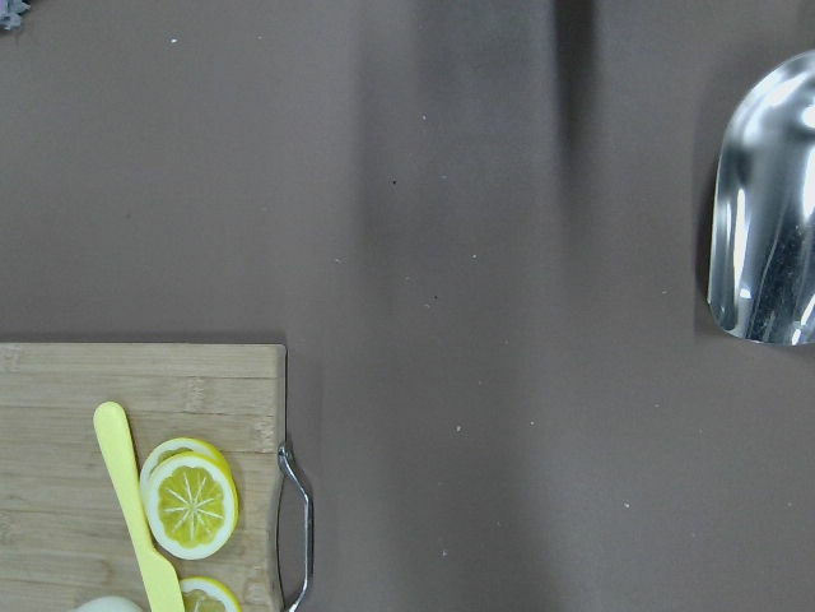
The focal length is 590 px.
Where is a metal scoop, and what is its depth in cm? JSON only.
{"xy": [762, 251], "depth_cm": 30.4}
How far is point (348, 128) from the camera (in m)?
0.37
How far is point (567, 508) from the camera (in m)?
0.34
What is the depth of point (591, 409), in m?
0.34
